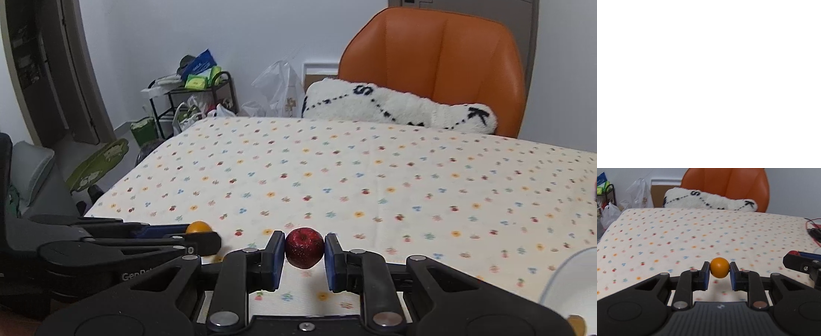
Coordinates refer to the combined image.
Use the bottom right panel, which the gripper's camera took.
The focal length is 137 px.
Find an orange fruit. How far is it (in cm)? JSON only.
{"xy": [719, 267], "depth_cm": 14.8}
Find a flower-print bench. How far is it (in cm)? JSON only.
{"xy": [685, 238], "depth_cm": 28.5}
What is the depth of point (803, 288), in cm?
7.1
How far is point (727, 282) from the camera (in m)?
0.213
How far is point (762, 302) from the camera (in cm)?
6.2
